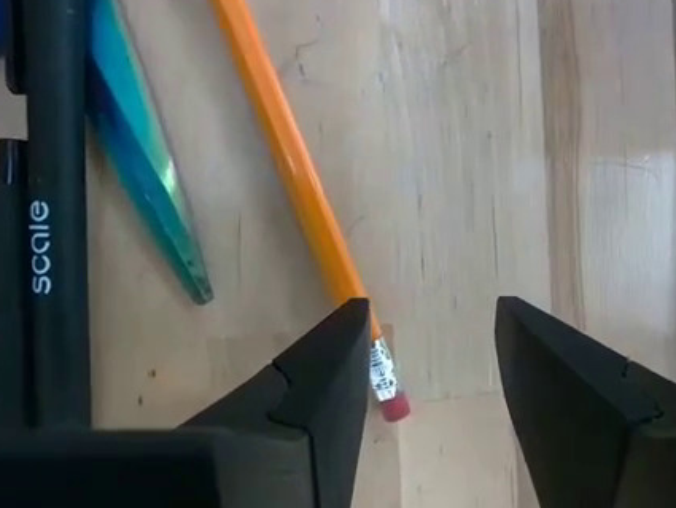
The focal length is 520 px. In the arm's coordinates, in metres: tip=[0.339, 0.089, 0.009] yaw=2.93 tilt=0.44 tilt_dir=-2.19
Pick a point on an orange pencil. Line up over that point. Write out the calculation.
Orange pencil: at (296, 169)
Spot straight below the gripper: (423, 318)
Error right in the image ~ -0.031 m
Error up in the image ~ 0.034 m
Image right, in the arm's axes = (cos(yaw), sin(yaw)) = (cos(2.93), sin(2.93)) = (-0.978, 0.210)
Image up, in the arm's axes = (-sin(yaw), cos(yaw)) = (-0.210, -0.978)
Move = error right * image right + error up * image up = -0.031 * (-0.978, 0.210) + 0.034 * (-0.210, -0.978) = (0.023, -0.040) m
Goal = tip + move = (0.339, 0.089) + (0.023, -0.040) = (0.362, 0.049) m
Distance to move = sqrt(0.023**2 + (-0.040)**2) = 0.046 m
Lined up before moving (within 0.02 m)? 0.046 >= 0.02, so no
